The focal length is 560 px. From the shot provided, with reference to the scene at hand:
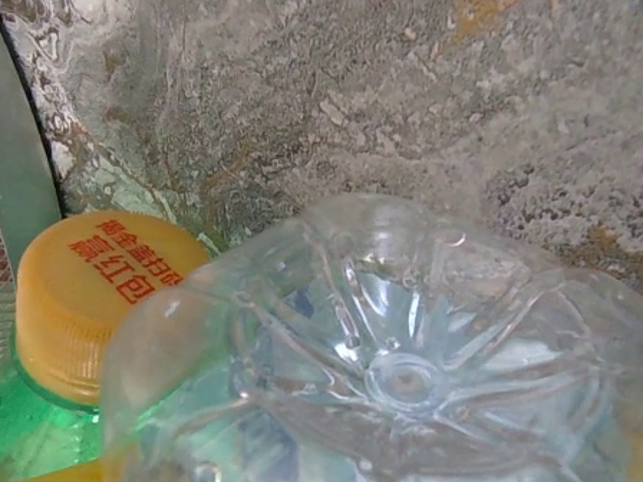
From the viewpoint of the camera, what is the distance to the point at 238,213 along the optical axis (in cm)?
11.8

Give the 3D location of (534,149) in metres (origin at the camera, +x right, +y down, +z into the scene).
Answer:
(0.029, -0.013, 0.075)

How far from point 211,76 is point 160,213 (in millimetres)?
41

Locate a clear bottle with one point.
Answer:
[398,395]

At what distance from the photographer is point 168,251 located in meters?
0.10

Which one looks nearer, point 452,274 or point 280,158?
point 452,274

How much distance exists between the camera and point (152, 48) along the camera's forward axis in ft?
0.38

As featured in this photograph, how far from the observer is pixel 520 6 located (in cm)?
6.9

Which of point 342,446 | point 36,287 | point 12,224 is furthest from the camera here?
point 12,224

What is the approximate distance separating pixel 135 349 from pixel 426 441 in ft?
0.13

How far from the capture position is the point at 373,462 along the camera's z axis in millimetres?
63

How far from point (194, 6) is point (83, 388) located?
6.8cm

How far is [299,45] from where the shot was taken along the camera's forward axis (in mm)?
93

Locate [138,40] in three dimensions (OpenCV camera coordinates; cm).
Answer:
(-3.7, -4.0, 11.6)

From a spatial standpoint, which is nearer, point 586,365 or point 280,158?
point 586,365

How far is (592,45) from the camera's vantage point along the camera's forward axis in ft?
0.21

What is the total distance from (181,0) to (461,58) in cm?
5.6

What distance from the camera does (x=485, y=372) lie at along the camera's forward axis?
71 millimetres
